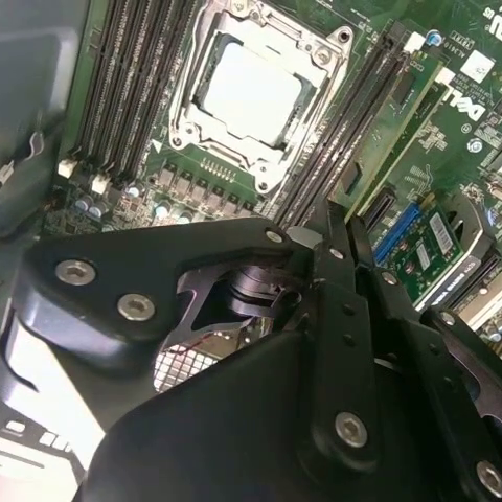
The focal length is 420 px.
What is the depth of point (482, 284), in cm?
27.7
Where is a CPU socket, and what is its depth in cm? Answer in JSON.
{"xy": [261, 78], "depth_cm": 21.3}
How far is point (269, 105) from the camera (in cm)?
22.0
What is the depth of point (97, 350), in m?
0.069
